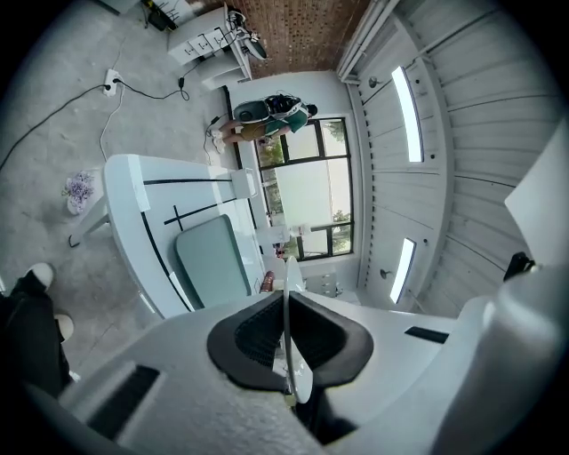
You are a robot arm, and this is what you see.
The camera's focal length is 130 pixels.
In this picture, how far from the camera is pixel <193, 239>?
26.1 centimeters
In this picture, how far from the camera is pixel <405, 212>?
177.3 centimeters
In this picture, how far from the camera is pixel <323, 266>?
330.2 centimeters
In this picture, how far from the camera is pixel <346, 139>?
268.9 centimeters
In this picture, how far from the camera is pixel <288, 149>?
279.4 centimeters
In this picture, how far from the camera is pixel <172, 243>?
20.7 centimeters
